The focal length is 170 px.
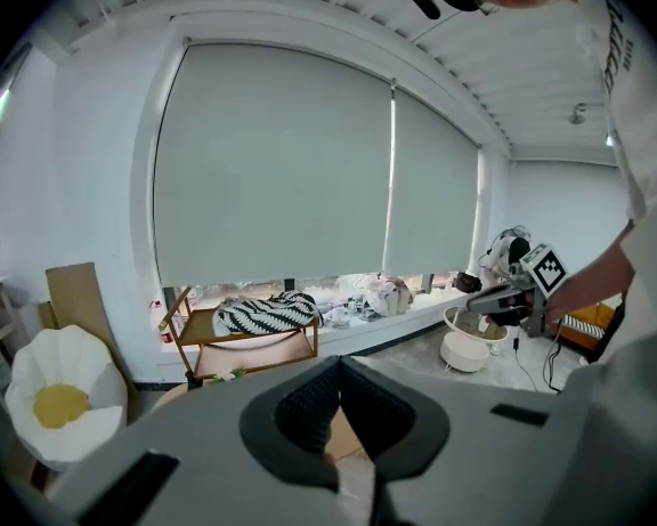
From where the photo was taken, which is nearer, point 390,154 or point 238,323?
point 238,323

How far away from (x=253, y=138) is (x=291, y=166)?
12.04 inches

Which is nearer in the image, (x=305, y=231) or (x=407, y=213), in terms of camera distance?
(x=305, y=231)

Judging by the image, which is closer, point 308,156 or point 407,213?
point 308,156

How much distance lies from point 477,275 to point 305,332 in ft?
8.561

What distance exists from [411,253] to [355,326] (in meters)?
0.930

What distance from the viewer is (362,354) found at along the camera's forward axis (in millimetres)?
1428

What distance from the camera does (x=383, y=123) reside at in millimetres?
1214

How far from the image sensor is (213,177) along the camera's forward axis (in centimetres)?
91.2

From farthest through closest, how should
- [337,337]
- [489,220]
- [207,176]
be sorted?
1. [489,220]
2. [337,337]
3. [207,176]

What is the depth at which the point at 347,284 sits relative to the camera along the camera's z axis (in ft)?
5.615

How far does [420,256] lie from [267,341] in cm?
163.1

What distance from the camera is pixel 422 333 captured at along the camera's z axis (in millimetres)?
1746

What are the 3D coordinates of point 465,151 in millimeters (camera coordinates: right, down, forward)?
(1792, -1528, 1681)

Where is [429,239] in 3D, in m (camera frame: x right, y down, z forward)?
(1.088, -0.271, 1.687)

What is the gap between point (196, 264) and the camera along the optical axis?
97.9cm

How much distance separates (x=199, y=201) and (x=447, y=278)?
2.832 meters

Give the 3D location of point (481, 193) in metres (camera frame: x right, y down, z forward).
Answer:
(2.240, -1.071, 1.920)

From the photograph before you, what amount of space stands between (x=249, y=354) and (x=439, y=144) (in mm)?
2557

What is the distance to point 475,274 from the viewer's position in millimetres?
2107

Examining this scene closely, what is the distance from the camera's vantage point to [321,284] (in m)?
1.735

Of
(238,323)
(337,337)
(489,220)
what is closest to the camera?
(238,323)

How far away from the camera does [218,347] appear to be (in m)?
0.885
